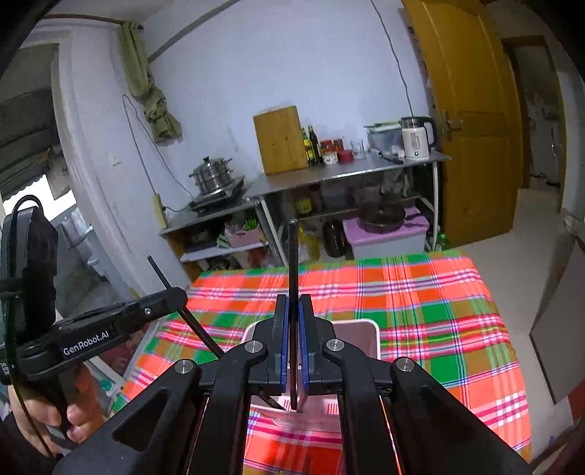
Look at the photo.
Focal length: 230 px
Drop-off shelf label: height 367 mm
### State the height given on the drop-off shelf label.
367 mm

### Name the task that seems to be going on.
Reaching into a pale pink bin

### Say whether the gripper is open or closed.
The gripper appears to be open, with its two dark fingers spread apart.

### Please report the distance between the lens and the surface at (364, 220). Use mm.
The camera is 1329mm from the surface at (364, 220).

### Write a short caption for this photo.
Gripper over a pink bin in a kitchen

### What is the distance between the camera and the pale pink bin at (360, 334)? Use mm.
I'd estimate 227mm.

